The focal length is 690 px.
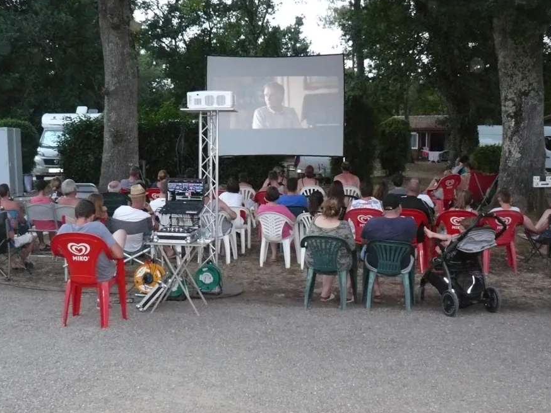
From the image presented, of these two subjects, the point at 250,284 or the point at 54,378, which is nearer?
the point at 54,378

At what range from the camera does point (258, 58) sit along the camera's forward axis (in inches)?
614

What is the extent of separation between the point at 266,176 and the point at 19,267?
952cm

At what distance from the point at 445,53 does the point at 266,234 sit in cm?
1304

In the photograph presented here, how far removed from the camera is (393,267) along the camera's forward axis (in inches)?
251

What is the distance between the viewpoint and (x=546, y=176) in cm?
1007

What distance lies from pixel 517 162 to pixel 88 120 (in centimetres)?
1030

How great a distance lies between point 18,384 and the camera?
4445mm

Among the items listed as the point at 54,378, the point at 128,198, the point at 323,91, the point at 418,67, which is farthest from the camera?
the point at 418,67

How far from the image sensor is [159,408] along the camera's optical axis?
4056 millimetres

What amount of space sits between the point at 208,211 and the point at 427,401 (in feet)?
12.8

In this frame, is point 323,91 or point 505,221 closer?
point 505,221

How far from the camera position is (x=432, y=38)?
1911 centimetres

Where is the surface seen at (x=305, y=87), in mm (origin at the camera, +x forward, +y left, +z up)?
(15635, -666, 2666)

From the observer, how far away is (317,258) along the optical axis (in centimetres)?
647

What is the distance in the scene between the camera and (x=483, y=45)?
1894 cm

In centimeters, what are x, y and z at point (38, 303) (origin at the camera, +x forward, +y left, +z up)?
(670, 229, -94)

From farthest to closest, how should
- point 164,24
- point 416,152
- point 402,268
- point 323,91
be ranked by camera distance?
point 416,152 > point 164,24 > point 323,91 > point 402,268

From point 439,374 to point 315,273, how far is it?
6.84ft

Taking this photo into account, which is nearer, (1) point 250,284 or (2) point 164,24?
(1) point 250,284

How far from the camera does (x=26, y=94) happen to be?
2772 cm

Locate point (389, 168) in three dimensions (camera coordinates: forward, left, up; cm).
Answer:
(2514, -413, 139)

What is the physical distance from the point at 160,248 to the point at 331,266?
1.60 metres
